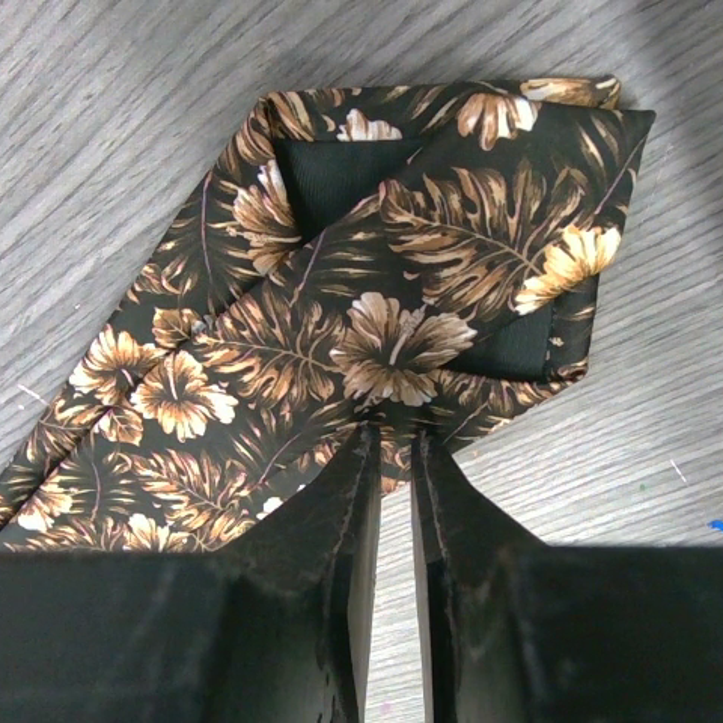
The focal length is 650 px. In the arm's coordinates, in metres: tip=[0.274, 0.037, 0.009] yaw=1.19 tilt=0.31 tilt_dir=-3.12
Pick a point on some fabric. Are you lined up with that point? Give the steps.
Fabric: pixel (365, 286)
Going straight down, the gripper lands at: (391, 440)
Error right in the image ≈ -0.003 m
Error up in the image ≈ 0.043 m
Image right, in the arm's axes = (cos(yaw), sin(yaw)) = (cos(1.19), sin(1.19)) = (0.372, 0.928)
Image up, in the arm's axes = (-sin(yaw), cos(yaw)) = (-0.928, 0.372)
Move = error right × image right + error up × image up = -0.003 × (0.372, 0.928) + 0.043 × (-0.928, 0.372) = (-0.041, 0.013) m
Goal = tip + move = (0.274, 0.037) + (-0.041, 0.013) = (0.233, 0.050) m
Length of the move = √((-0.041)² + 0.013²) = 0.043 m
Lined up (within 0.02 m)? 0.043 ≥ 0.02, so no
